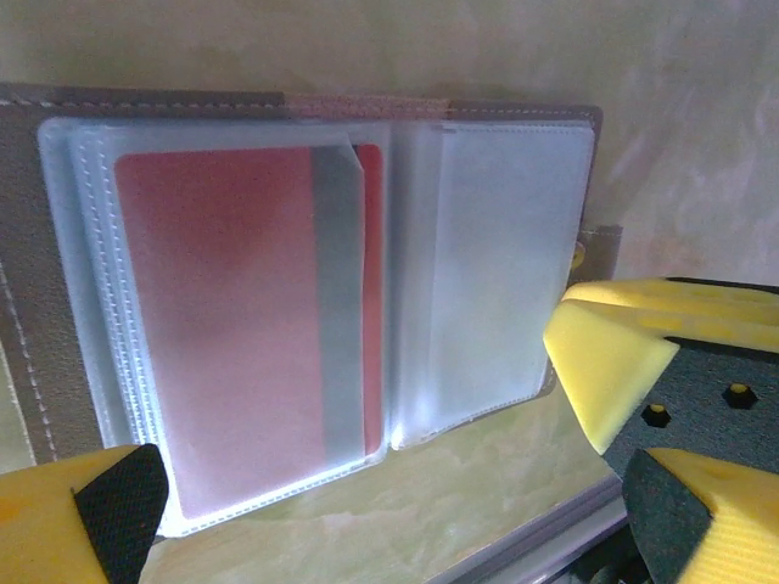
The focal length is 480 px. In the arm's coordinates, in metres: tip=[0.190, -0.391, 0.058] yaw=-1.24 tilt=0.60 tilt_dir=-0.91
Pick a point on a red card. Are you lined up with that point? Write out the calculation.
Red card: at (244, 303)
Going straight down, the gripper lands at: (325, 372)
Offset right in the image ≈ -0.019 m
Offset up in the image ≈ 0.022 m
Image right, in the arm's axes = (cos(yaw), sin(yaw)) = (cos(-1.24), sin(-1.24)) = (0.325, -0.946)
Image up, in the arm's axes = (-sin(yaw), cos(yaw)) = (0.946, 0.325)
Move = offset right × image right + offset up × image up = -0.019 × (0.325, -0.946) + 0.022 × (0.946, 0.325) = (0.015, 0.025) m
Target = tip + move = (0.190, -0.391) + (0.015, 0.025) = (0.205, -0.366) m
Length of the move = √(0.015² + 0.025²) = 0.029 m
Lined up (within 0.02 m)? 0.029 ≥ 0.02, so no
